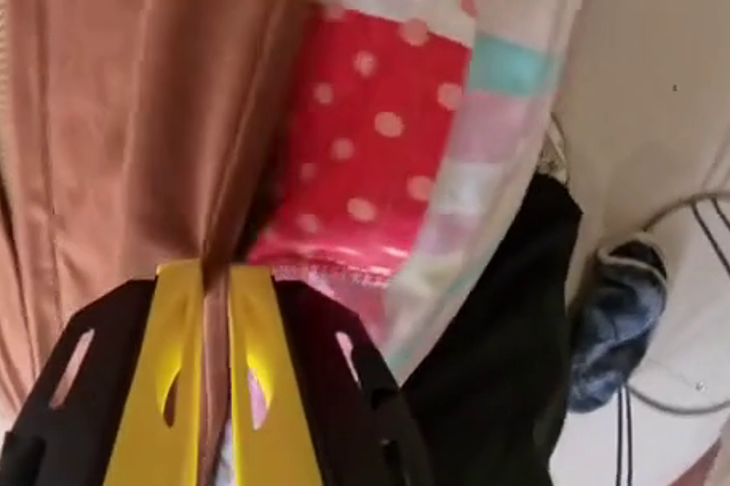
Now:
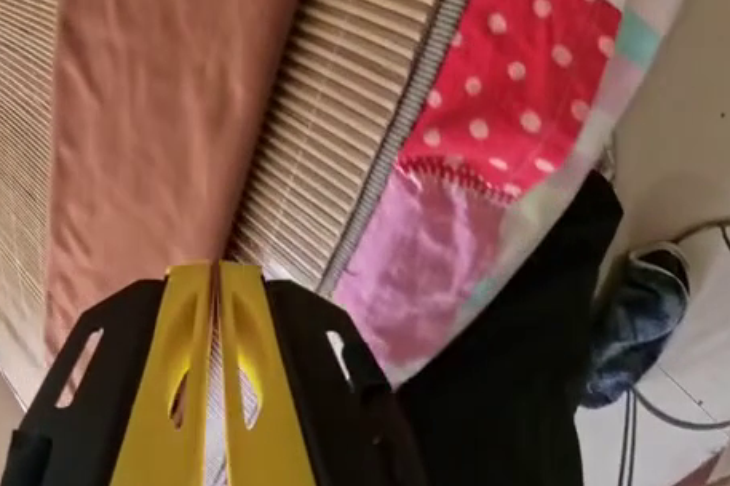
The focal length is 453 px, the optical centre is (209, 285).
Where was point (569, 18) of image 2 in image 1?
[409, 67]
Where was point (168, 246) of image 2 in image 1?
hidden
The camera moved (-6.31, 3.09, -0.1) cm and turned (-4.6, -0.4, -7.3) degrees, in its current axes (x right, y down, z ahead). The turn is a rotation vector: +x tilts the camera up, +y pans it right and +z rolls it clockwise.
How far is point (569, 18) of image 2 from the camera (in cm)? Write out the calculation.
Match in image 1: (409, 67)
Lens distortion: too large to triangulate
Depth ~ 11.9 cm
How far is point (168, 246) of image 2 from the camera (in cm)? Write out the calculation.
Match in image 1: hidden, so can't triangulate
Depth ~ 34.2 cm
